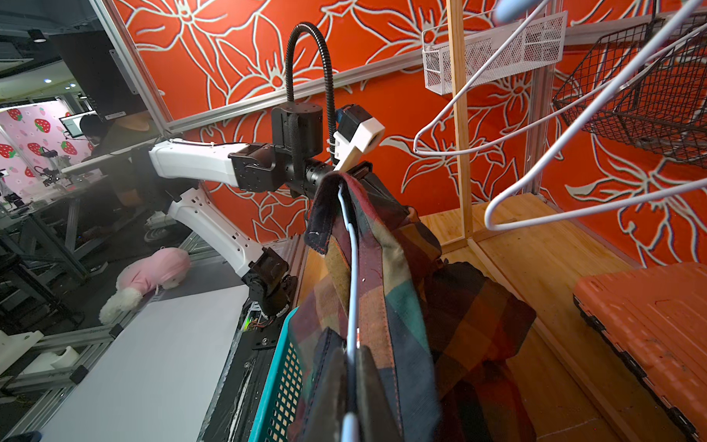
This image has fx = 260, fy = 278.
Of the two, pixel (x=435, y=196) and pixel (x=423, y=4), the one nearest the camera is pixel (x=423, y=4).
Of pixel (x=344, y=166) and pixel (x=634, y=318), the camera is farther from pixel (x=634, y=318).
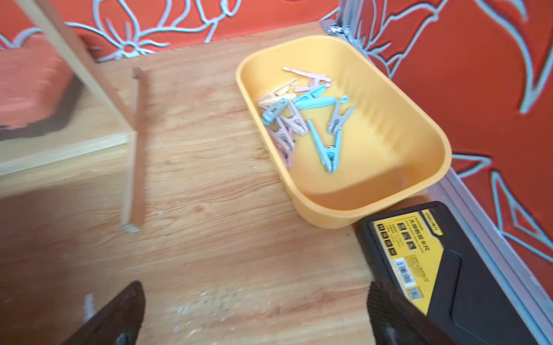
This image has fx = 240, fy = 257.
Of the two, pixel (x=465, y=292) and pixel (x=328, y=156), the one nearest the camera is pixel (x=465, y=292).
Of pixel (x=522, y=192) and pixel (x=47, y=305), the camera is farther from pixel (x=522, y=192).
